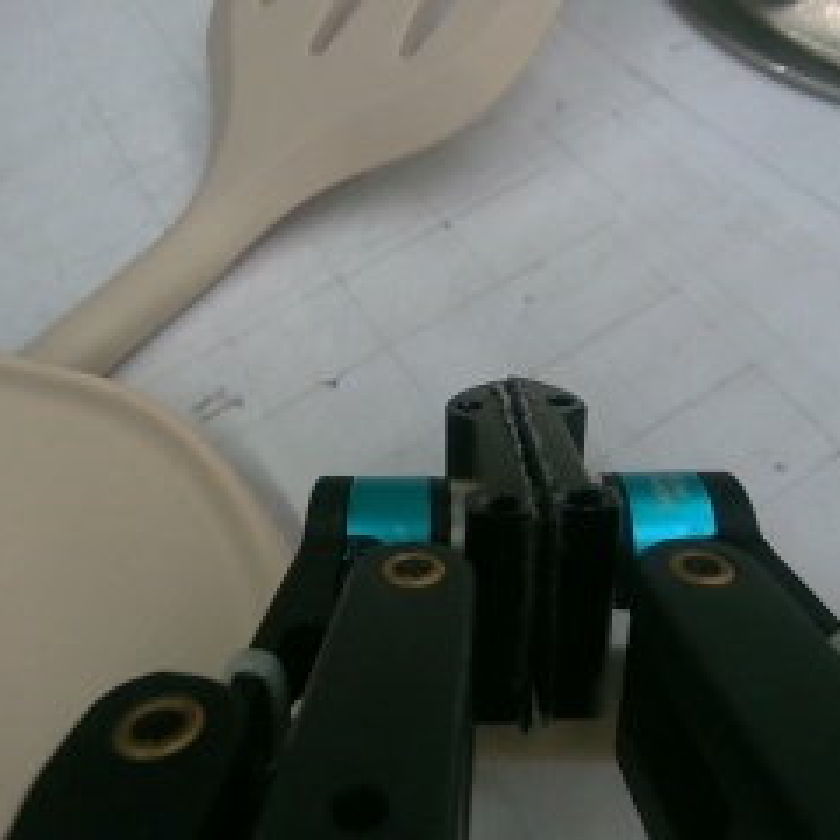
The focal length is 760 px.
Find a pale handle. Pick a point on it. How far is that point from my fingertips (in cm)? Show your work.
Where the fingertips would meet: at (491, 463), depth: about 11.2 cm
Pale handle: at (92, 341), depth: about 13.7 cm
Ahead = object depth - fingertip depth = 13.7 - 11.2 = 2.5 cm
Right of the fingertips: about -7.0 cm
Down from the fingertips: about -2.0 cm
Distance = sqrt(ahead^2 + right^2 + down^2) = sqrt(2.5^2 + (-7.0)^2 + (-2.0)^2) = 7.7 cm
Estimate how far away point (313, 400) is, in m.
0.133
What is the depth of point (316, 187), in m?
0.145
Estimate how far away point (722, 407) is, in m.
0.122
